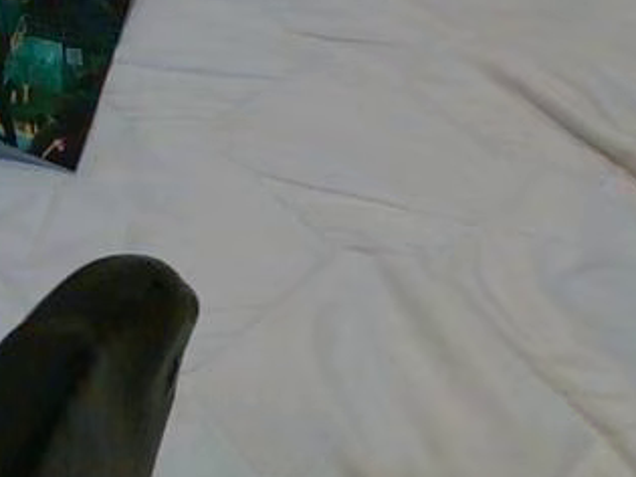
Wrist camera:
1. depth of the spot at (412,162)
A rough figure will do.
15in
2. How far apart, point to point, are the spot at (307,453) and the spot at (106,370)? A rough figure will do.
9in
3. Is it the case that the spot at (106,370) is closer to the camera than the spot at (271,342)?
Yes
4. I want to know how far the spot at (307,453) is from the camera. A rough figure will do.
11in
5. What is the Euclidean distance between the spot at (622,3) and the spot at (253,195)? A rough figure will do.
11in
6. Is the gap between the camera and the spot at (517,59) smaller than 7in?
No
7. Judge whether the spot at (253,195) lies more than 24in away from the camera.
No
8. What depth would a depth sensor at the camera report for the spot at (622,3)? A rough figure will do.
19in
